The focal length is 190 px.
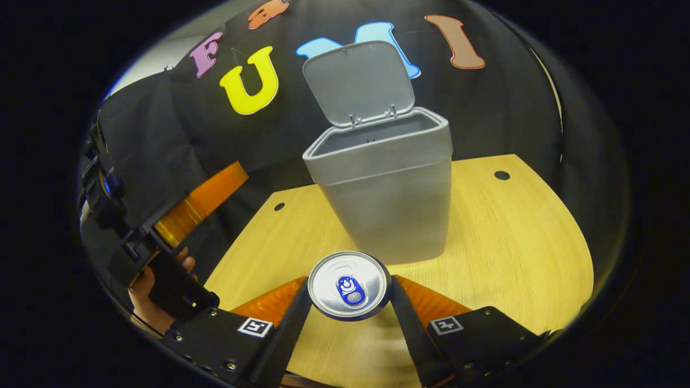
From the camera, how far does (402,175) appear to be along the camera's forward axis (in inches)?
7.31

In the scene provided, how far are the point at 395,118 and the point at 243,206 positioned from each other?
2.910 ft

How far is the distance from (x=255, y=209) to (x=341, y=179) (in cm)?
85.7

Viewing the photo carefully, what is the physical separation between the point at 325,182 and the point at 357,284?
0.13 meters

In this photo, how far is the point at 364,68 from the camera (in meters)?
0.26

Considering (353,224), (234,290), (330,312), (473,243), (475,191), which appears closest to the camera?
(330,312)

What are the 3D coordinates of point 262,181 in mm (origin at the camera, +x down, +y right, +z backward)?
(-69, -391, -810)

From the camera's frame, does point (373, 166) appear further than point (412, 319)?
Yes

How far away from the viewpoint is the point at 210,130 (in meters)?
0.65

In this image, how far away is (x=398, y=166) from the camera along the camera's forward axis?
17.9cm

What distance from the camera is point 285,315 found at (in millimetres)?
82

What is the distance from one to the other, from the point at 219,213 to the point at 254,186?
324mm

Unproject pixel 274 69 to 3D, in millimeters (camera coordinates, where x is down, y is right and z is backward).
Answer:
(-489, -245, -462)

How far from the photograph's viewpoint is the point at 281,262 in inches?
14.97

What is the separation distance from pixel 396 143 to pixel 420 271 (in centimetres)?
24.4

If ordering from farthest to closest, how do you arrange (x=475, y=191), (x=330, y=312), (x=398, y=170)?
(x=475, y=191) → (x=398, y=170) → (x=330, y=312)

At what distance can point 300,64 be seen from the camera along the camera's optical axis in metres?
0.45

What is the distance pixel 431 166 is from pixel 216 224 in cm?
116.0

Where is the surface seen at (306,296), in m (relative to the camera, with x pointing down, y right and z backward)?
(0.086, -0.030, -0.117)

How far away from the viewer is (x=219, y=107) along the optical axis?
0.58m

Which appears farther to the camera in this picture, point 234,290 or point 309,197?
point 309,197

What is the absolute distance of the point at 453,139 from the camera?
533mm

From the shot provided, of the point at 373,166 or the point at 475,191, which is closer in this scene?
the point at 373,166
